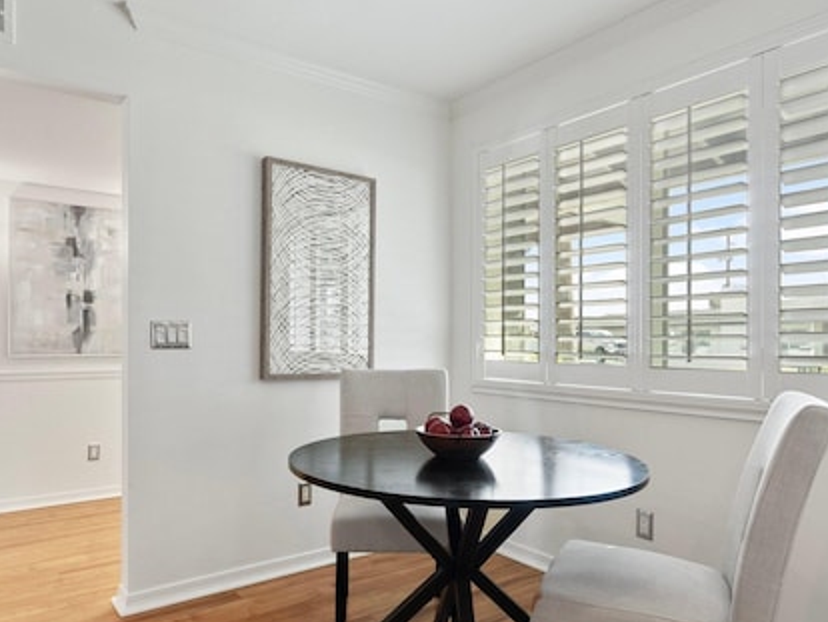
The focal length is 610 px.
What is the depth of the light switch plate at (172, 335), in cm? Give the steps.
Edges: (149, 335), (191, 335)
True span ≈ 18.3 cm
Span in pixels = 191 - 149 = 42 px
Distance = focal length × true span / span in pixels = 610 × 18.3 / 42 = 265.8 cm
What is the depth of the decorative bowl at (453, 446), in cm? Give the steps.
Edges: (417, 435), (499, 435)
True span ≈ 24.5 cm
Span in pixels = 499 - 417 = 82 px
Distance = focal length × true span / span in pixels = 610 × 24.5 / 82 = 182.3 cm
